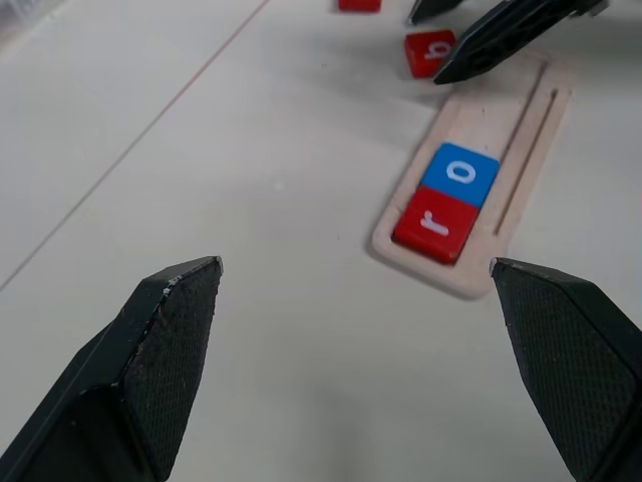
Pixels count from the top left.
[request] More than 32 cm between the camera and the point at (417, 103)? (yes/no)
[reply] No
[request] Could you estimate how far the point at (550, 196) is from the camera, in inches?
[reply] 7.7
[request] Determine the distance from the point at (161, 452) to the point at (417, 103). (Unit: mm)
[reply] 215
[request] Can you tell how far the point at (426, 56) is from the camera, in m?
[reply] 0.237
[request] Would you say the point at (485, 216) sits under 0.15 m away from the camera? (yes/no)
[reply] No
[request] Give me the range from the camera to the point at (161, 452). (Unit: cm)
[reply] 6.7
